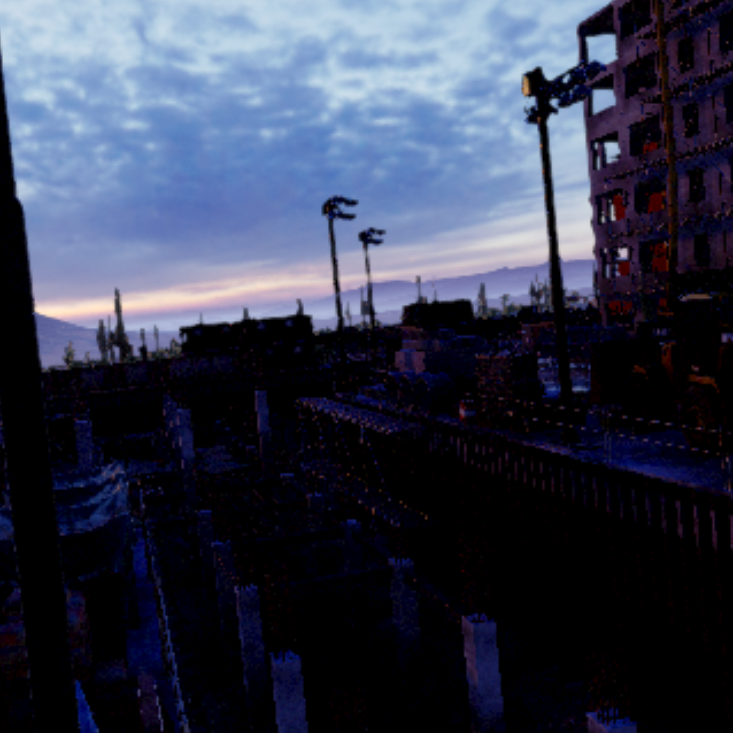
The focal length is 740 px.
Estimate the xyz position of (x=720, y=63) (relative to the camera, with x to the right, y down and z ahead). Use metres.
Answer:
(20.08, -17.75, 45.62)

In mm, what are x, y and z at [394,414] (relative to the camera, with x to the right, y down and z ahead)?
(979, 2184, 34609)

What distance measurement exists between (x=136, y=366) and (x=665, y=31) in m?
47.7

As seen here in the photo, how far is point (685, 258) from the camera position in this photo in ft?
164

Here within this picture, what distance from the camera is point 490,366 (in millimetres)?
27409

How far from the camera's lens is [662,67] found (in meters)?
46.3

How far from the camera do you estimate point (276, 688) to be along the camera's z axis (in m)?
17.3

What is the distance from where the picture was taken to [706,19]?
45.8 metres

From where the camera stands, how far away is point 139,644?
35.8 ft

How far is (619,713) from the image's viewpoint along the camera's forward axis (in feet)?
48.1

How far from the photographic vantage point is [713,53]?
45979 mm

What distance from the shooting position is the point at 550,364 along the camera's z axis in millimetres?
52847

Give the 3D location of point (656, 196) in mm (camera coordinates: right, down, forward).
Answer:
(29942, -18289, 82974)
